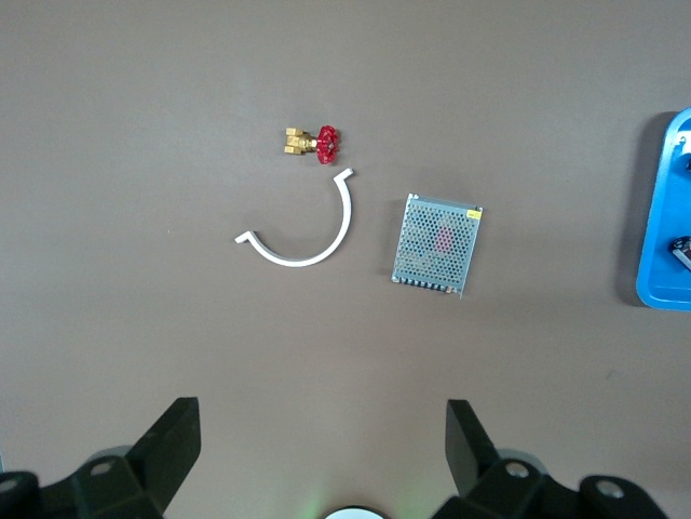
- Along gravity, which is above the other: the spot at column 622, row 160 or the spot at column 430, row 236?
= spot at column 430, row 236
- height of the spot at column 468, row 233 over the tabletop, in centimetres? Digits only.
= 3.9
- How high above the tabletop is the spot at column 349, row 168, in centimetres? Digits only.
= 1.8
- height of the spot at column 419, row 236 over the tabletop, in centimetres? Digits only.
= 3.5
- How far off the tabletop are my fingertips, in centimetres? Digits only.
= 46.6
